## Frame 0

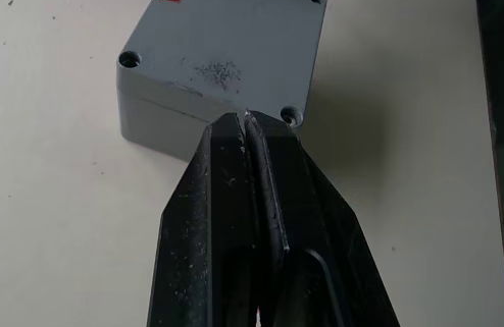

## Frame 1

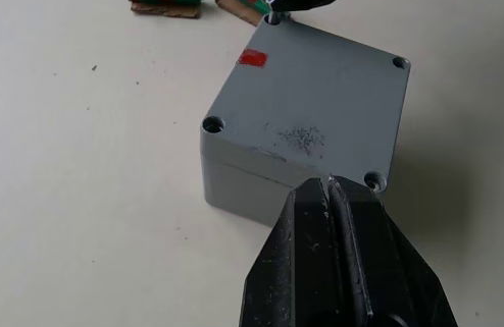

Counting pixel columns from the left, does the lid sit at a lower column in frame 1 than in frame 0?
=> no
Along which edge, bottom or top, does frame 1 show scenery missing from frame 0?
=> top
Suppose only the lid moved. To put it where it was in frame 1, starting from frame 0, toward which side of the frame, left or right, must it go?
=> right
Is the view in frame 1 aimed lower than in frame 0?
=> no
